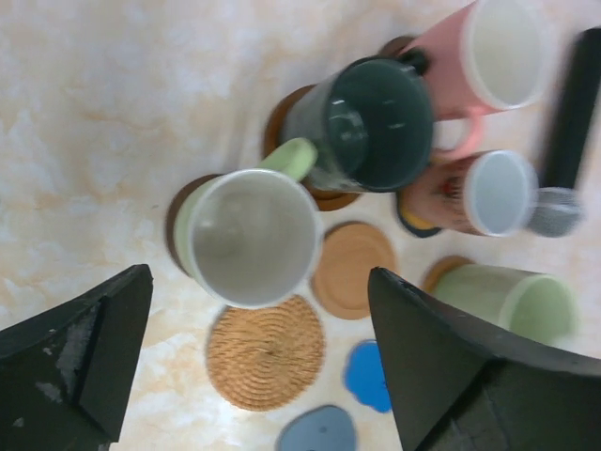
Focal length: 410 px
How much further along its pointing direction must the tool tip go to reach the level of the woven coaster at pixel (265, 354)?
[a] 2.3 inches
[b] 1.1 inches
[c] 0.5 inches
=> a
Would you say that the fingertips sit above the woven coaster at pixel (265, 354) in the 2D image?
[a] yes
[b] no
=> a
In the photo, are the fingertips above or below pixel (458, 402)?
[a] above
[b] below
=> a
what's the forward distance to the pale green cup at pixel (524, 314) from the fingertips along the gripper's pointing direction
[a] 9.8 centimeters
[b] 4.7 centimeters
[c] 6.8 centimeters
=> a
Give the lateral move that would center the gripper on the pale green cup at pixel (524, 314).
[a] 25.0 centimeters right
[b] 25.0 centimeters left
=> a
